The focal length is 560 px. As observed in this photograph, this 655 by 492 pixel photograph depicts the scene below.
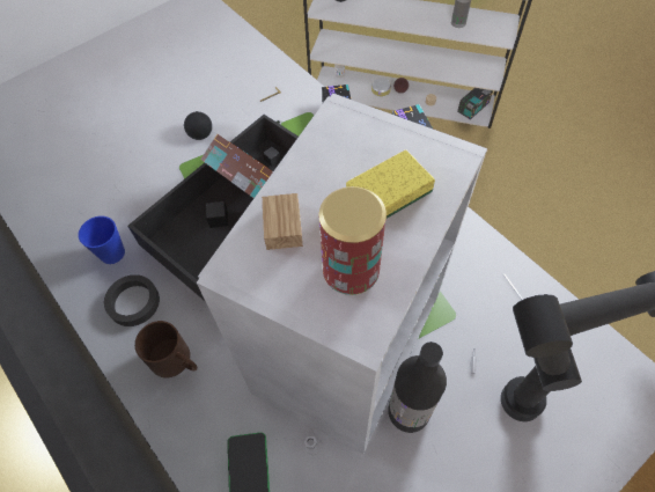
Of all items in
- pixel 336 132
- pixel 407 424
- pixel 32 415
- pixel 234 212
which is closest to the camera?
pixel 32 415

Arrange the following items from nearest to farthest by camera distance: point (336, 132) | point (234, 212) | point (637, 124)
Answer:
point (336, 132) → point (234, 212) → point (637, 124)

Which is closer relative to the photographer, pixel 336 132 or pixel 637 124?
pixel 336 132

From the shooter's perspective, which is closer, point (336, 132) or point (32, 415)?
point (32, 415)

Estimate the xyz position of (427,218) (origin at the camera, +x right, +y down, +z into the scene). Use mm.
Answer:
(123, -34, 686)

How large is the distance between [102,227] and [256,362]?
1.781 ft

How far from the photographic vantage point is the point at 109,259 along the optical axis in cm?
116.1

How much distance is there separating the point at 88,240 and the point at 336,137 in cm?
65.0

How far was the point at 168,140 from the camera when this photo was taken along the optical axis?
1356 millimetres

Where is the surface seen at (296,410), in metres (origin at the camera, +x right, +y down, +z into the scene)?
(-0.052, 0.278, 0.946)

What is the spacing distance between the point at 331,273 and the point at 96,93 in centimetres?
111.6

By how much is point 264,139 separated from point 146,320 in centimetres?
50.6

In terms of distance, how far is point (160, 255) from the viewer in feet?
3.651

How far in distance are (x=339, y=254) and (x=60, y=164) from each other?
3.349ft

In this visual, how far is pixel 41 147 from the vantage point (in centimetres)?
135.4

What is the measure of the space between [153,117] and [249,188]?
460mm

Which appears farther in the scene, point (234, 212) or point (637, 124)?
point (637, 124)

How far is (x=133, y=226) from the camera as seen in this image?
1136 mm

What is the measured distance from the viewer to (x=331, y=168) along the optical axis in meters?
0.730

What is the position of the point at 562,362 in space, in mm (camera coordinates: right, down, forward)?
(325, 161, 771)

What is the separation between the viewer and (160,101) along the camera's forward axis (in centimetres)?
142.5

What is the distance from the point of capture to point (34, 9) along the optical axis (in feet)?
4.609

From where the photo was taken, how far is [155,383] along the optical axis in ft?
3.427
